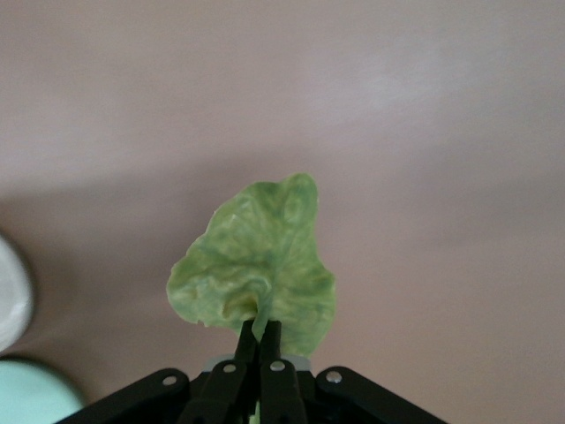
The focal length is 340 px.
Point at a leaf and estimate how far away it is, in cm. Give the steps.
Pixel: (253, 267)
Opposite edges: (240, 329), (292, 175)
Apparent size = √((292 − 240)² + (329 − 175)²) = 163 px
Real size ≈ 7.6 cm
Distance from the camera = focal length × real size / apparent size = 340 × 7.6 / 163 = 15.9 cm
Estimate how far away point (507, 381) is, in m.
0.438
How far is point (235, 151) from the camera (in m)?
0.388
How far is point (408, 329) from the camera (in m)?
0.428
